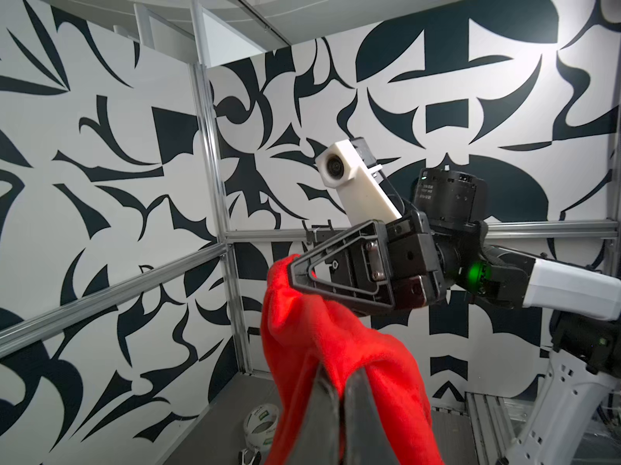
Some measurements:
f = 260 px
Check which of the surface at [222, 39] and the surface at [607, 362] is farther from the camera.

surface at [222, 39]

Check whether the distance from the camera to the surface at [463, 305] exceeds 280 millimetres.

Yep

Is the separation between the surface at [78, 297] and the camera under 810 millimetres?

Yep

